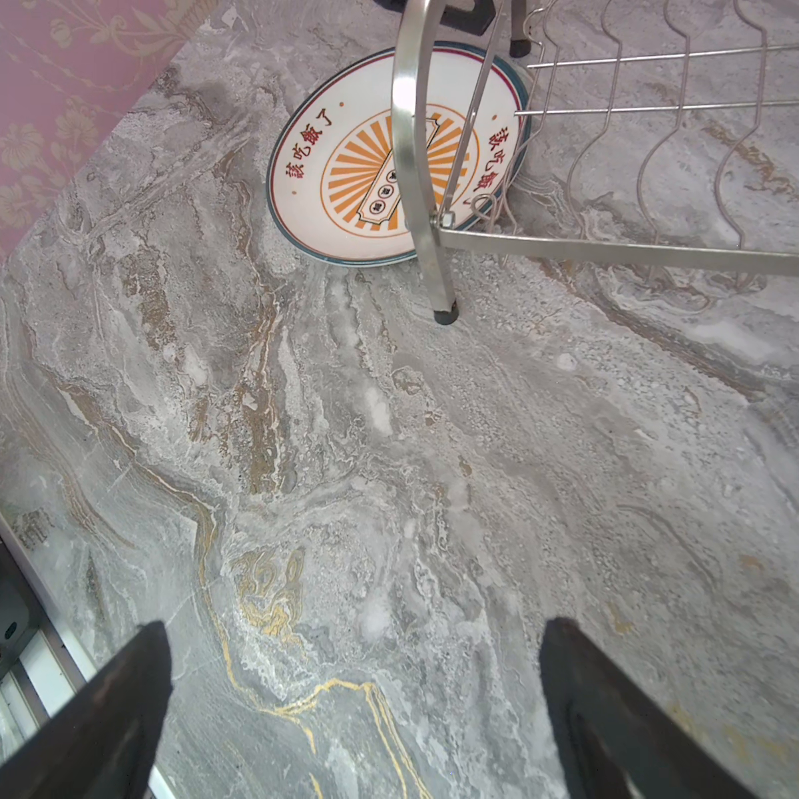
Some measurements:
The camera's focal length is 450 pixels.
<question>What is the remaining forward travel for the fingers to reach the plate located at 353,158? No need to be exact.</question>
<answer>Around 35 centimetres forward.</answer>
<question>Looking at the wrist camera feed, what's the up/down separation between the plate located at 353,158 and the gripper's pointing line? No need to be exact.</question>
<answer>Around 8 centimetres up, I think.</answer>
